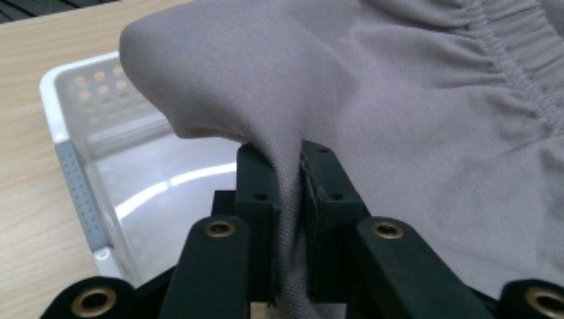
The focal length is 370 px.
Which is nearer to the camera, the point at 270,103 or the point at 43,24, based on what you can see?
the point at 270,103

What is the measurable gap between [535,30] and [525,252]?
0.101m

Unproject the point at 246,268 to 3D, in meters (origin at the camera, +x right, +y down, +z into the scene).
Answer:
(-0.006, 0.018, 0.062)

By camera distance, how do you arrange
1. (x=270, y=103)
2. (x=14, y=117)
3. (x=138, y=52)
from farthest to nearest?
(x=14, y=117) > (x=138, y=52) > (x=270, y=103)

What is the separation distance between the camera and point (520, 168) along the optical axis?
16.1 cm

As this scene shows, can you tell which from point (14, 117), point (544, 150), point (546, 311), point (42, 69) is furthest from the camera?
point (42, 69)

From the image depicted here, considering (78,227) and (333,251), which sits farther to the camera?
(78,227)

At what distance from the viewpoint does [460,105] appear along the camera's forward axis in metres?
0.169

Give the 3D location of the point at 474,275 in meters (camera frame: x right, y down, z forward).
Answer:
(0.063, 0.038, 0.128)

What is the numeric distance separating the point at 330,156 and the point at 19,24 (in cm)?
42.8

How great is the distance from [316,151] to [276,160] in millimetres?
13

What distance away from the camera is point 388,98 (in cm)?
16.7

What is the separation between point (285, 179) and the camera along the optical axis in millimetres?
95

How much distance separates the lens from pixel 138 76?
0.418 feet

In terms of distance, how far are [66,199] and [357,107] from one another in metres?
0.257

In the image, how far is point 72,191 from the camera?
21.9cm

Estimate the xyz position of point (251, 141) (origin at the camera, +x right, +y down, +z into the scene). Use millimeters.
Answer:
(-9, -5, 102)

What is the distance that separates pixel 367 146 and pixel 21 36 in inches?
15.62

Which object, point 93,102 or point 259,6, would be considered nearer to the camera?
point 259,6

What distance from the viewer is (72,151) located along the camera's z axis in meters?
0.230

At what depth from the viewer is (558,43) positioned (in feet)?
0.577

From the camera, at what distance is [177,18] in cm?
13.1

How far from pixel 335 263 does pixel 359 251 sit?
0.038ft
